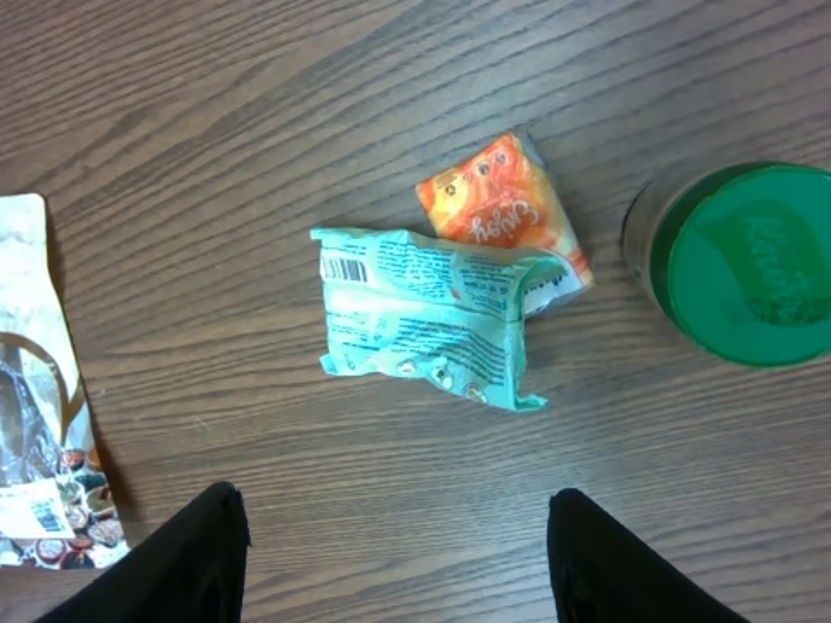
the green-lidded jar L/R of the fingertips:
right
sideways move to the crinkled teal packet at [425, 312]:
0.5 cm right
the orange packet at [501, 205] side relative to gripper (left/right):
right
axial distance tip to the crinkled teal packet at [425, 312]:
15.5 cm
jaw tips to the orange packet at [501, 205] forward along the gripper's pointing direction:
16.5 cm
required vertical end effector shift to the green-lidded jar, wrist frame:
1.2 cm up
